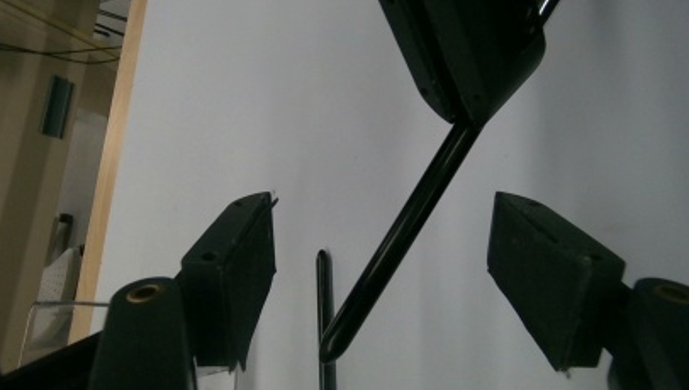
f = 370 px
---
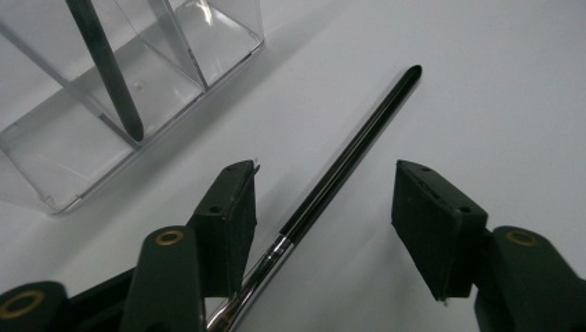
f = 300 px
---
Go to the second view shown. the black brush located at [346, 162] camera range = 124 mm
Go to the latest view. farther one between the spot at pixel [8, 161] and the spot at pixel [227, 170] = the spot at pixel [8, 161]
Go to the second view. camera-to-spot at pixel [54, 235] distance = 120 mm
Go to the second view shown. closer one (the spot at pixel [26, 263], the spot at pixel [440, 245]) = the spot at pixel [440, 245]
